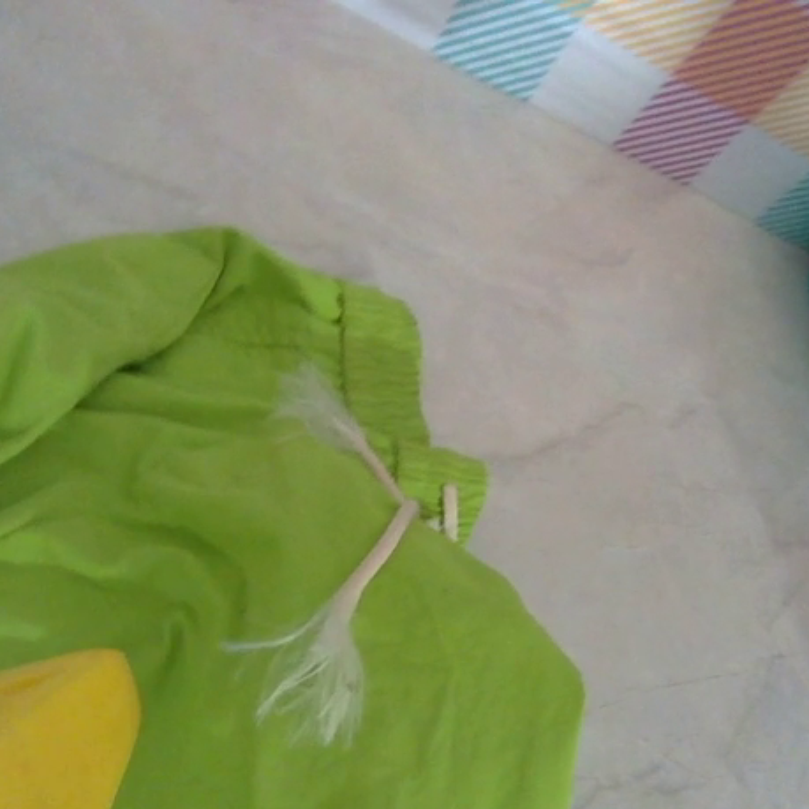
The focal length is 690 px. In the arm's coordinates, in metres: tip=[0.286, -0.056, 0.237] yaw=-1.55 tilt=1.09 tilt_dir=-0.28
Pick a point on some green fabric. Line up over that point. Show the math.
Green fabric: at (120, 497)
Where the gripper would land: (186, 793)
Error right in the picture ~ -0.049 m
Error up in the picture ~ 0.091 m
Picture right, in the arm's axes = (cos(yaw), sin(yaw)) = (cos(-1.55), sin(-1.55)) = (0.021, -1.000)
Picture up, in the arm's axes = (-sin(yaw), cos(yaw)) = (1.000, 0.021)
Move = error right * picture right + error up * picture up = -0.049 * (0.021, -1.000) + 0.091 * (1.000, 0.021) = (0.090, 0.051) m
Goal = tip + move = (0.286, -0.056) + (0.090, 0.051) = (0.376, -0.005) m
Length of the move = sqrt(0.090**2 + 0.051**2) = 0.103 m
Lined up before moving (within 0.02 m)? 0.103 >= 0.02, so no
